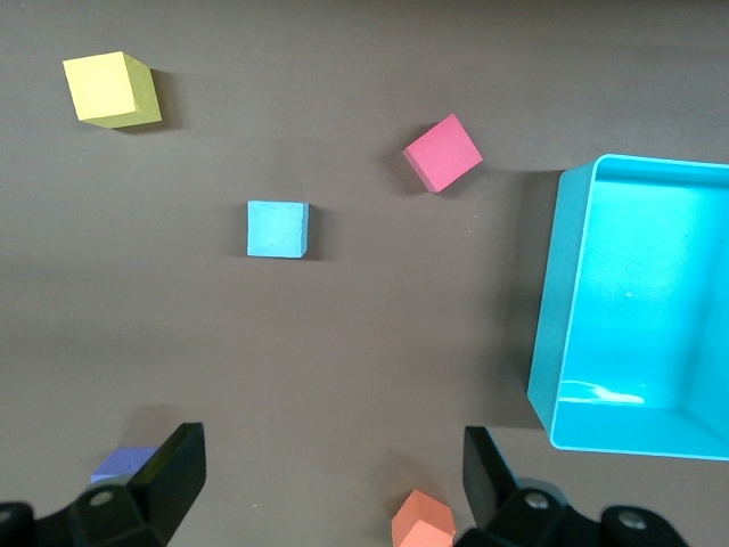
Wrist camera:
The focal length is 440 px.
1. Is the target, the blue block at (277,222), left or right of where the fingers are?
left
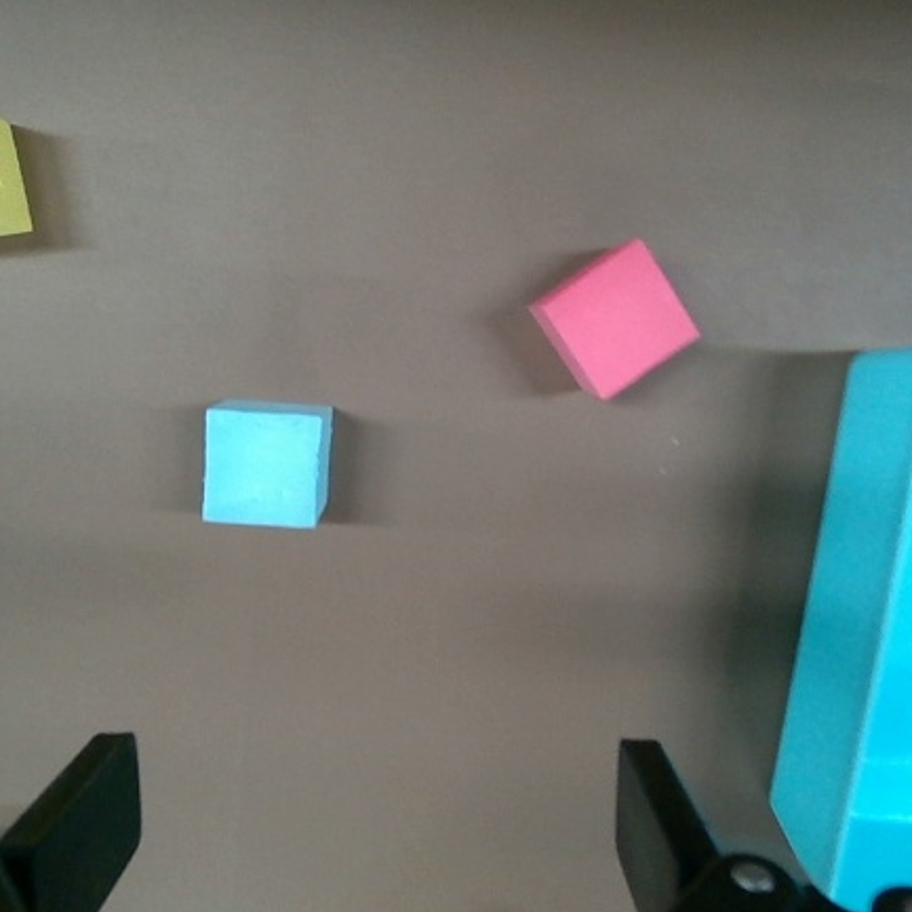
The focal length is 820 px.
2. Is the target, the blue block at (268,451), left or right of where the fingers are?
left
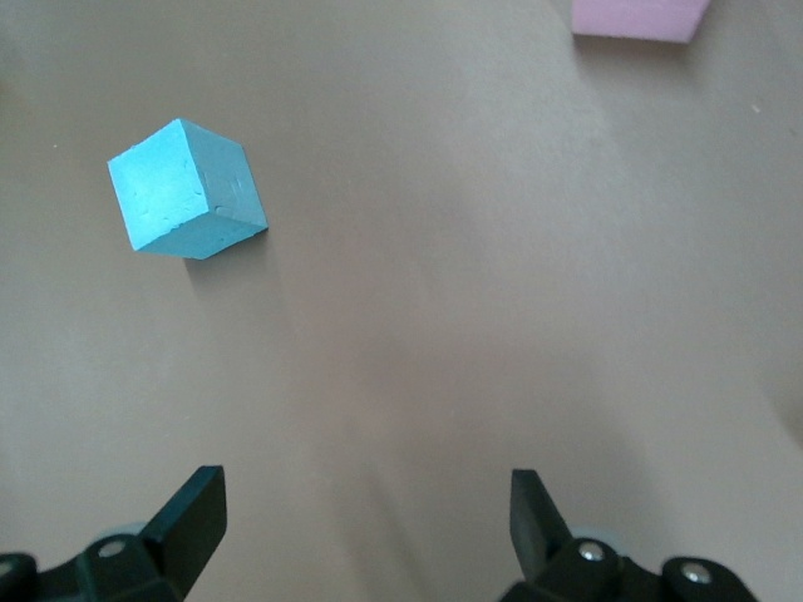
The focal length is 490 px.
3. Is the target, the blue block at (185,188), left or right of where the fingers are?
left
